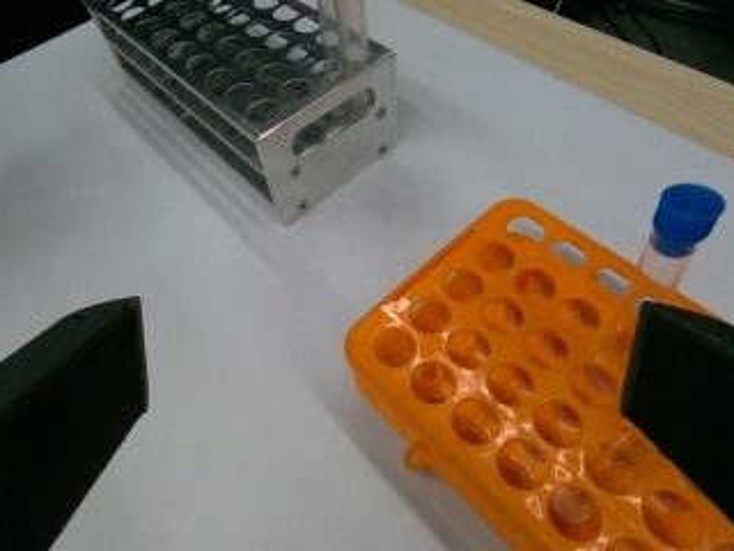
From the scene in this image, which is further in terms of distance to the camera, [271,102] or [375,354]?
[271,102]

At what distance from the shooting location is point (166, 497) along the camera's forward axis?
0.24 m

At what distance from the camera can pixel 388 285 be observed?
293mm

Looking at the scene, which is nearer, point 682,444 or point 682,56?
point 682,444

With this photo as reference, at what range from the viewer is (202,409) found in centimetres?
25.9

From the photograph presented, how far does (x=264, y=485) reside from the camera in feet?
0.78

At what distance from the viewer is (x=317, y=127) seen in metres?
0.30

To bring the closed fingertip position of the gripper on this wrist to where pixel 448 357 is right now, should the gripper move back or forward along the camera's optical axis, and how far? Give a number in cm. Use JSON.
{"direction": "forward", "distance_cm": 10.2}

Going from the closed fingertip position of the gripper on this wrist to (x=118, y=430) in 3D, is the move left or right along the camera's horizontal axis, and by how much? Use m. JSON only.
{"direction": "left", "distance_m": 0.042}

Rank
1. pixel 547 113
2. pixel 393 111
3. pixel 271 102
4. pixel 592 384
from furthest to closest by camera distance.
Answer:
pixel 547 113 → pixel 393 111 → pixel 271 102 → pixel 592 384

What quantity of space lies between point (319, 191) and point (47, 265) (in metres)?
0.19

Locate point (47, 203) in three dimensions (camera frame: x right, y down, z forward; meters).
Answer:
(-0.238, -0.054, 0.352)

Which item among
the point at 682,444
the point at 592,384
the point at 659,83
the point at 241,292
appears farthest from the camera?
the point at 659,83

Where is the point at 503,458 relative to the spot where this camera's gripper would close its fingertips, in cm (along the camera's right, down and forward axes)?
(5.1, 6.1, 7.9)

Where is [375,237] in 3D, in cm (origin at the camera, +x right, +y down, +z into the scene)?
(0.4, -2.4, 31.2)

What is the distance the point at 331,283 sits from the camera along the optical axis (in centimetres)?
29.7

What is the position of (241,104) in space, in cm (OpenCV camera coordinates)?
(-7.1, -9.7, 27.8)

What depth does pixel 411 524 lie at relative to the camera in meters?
0.22

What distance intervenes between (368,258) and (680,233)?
0.576ft

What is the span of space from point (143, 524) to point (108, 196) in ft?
0.76

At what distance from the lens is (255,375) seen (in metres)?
0.27

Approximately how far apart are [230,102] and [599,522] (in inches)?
10.51

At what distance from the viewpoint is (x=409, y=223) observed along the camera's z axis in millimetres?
317

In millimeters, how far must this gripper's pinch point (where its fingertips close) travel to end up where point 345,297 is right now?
179

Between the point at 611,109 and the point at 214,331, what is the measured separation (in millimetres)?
306

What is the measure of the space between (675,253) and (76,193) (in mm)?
371

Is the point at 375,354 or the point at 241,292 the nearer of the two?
the point at 375,354
